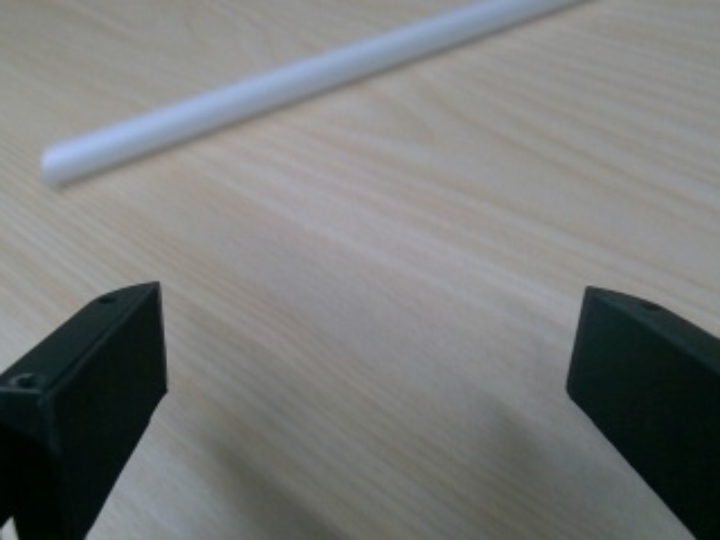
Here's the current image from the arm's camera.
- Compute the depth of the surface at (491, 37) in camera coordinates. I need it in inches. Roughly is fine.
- Somewhere near 7 in.
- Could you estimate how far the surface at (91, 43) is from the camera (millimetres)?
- Maybe 183 mm.
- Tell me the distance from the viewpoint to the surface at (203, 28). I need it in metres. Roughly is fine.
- Roughly 0.19 m from the viewpoint.
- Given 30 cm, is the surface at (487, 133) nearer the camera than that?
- Yes.
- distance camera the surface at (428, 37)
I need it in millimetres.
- Roughly 182 mm.
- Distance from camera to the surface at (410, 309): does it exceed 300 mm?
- No.
